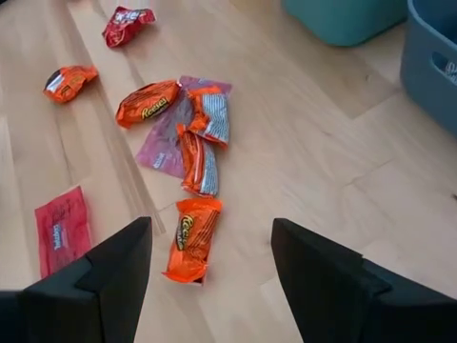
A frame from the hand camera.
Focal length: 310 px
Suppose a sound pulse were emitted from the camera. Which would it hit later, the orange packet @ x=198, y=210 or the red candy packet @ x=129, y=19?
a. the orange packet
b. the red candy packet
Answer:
b.
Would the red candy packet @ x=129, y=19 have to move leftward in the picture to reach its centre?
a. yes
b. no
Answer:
b.
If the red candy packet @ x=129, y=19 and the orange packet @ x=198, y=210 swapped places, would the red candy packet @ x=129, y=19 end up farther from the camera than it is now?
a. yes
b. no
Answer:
b.
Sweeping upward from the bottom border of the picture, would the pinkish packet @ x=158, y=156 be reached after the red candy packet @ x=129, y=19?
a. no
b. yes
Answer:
a.
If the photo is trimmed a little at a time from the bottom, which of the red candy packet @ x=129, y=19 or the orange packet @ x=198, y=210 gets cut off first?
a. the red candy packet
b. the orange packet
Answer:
b.
